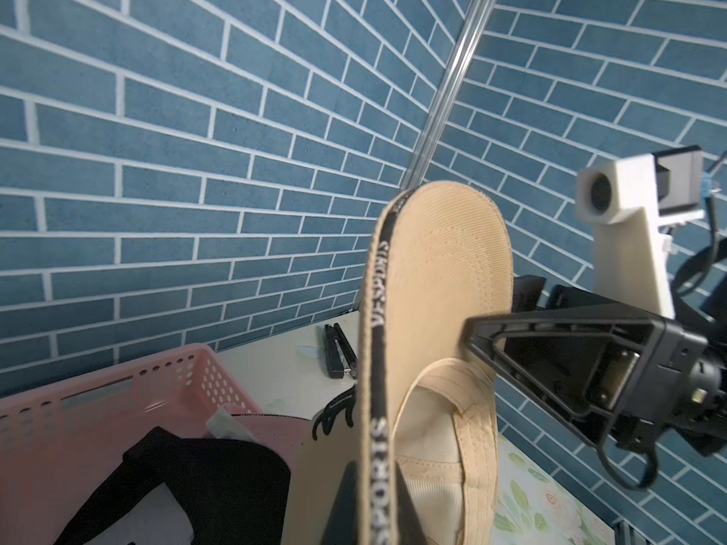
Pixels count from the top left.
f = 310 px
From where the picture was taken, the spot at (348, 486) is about 6.4 centimeters away.
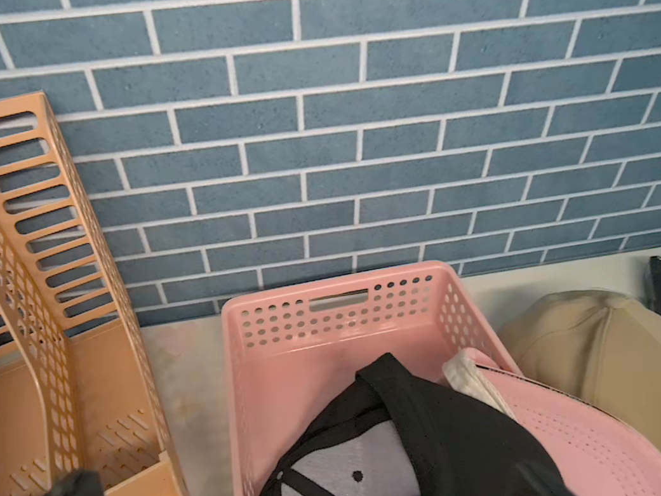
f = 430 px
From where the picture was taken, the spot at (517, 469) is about 9.9 centimeters away.
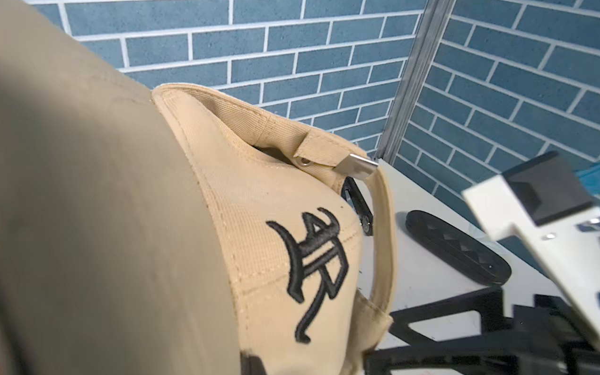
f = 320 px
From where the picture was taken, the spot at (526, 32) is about 56.7 centimeters away.
